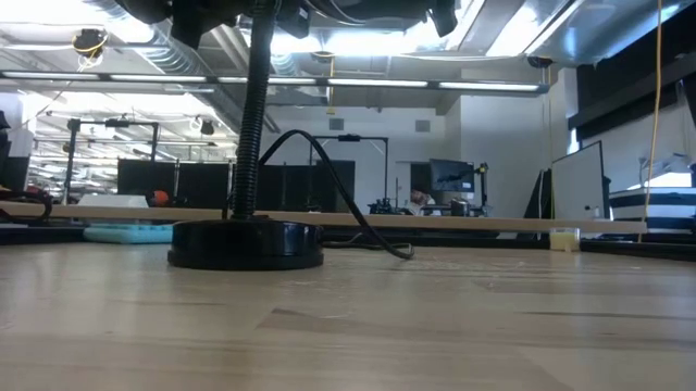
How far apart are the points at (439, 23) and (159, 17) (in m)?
0.350
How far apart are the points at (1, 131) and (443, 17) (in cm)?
50.6
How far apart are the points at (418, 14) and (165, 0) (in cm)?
31.7
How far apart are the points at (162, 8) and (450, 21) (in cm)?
34.8
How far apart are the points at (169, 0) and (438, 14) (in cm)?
33.7
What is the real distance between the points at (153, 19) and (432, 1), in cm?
34.4
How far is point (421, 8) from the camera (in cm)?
33.6
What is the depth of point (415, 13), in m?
0.323
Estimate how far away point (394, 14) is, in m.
0.328
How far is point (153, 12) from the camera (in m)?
0.435
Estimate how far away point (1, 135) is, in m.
0.412
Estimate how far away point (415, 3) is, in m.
0.314
